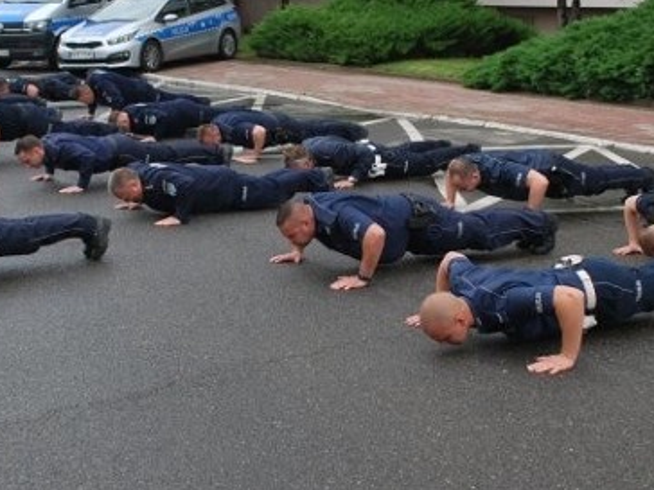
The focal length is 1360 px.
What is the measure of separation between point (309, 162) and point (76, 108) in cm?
977

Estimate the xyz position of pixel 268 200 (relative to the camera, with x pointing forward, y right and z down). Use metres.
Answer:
(10.48, -0.45, -0.35)

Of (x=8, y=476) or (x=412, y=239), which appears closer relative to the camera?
(x=8, y=476)

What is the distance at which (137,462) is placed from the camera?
5238mm

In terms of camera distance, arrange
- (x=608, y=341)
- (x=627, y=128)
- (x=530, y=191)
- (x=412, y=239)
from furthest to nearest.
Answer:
(x=627, y=128) → (x=530, y=191) → (x=412, y=239) → (x=608, y=341)

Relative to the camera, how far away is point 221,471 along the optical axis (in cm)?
513

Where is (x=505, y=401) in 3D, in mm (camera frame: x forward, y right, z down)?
(5913, 768, 669)

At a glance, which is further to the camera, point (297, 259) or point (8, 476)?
point (297, 259)

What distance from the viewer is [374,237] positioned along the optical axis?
7907 millimetres

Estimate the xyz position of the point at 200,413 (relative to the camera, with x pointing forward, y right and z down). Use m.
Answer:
(5.82, -0.54, 0.71)

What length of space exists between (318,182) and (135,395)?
4.53 m

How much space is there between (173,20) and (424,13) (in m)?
4.92

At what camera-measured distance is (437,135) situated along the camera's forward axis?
1581 centimetres

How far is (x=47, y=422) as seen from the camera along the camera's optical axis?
574 centimetres

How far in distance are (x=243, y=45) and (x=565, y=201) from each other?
1792cm

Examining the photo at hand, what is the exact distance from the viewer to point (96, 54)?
25.0 meters

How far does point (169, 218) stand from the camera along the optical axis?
10.2 m

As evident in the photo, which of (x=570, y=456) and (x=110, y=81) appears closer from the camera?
(x=570, y=456)

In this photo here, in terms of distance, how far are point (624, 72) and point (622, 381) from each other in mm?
12664

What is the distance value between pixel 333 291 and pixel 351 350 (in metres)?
1.28

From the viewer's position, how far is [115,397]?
6.08 metres

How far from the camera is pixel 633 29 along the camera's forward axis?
1869 centimetres

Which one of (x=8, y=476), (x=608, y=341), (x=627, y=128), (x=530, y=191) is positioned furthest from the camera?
(x=627, y=128)
